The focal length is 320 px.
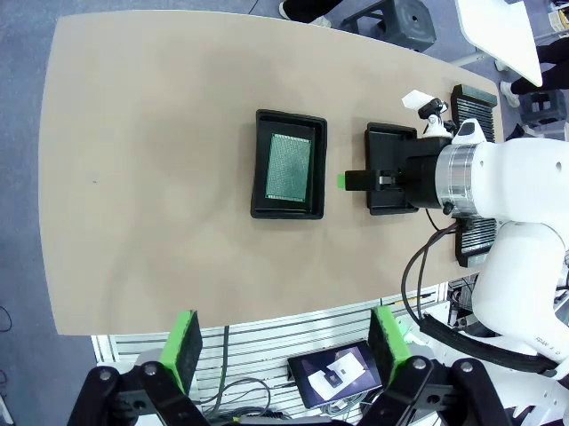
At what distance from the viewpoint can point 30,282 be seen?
1106 mm

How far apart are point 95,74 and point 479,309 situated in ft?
2.183

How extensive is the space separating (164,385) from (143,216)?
1.505 feet

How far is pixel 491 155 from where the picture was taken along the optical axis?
0.281m

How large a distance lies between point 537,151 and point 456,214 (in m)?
0.124

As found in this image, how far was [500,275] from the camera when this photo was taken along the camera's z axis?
28.0cm

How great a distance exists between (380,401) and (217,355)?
0.707 meters

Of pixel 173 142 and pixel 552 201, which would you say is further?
pixel 173 142

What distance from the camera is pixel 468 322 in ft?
6.522

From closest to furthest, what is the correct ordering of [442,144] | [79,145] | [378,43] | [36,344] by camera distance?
[442,144] → [79,145] → [378,43] → [36,344]

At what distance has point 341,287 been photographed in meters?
0.655

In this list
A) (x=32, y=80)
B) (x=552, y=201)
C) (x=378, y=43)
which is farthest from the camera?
(x=32, y=80)

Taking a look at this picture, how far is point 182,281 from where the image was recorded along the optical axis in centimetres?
54.0

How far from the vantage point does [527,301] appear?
0.825 ft

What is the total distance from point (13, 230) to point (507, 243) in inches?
64.69

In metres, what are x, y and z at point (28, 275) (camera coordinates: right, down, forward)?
(-1.163, 0.263, 1.100)

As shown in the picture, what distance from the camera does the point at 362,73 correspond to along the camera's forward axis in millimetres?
632

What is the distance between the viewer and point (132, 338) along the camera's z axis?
637mm

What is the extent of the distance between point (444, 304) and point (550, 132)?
110.89 inches

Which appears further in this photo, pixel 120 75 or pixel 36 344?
pixel 36 344

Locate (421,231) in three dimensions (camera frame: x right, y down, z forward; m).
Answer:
(0.329, 0.033, 0.723)

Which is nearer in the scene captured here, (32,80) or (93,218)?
(93,218)

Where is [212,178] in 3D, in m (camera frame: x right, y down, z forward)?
(-0.126, -0.067, 0.544)
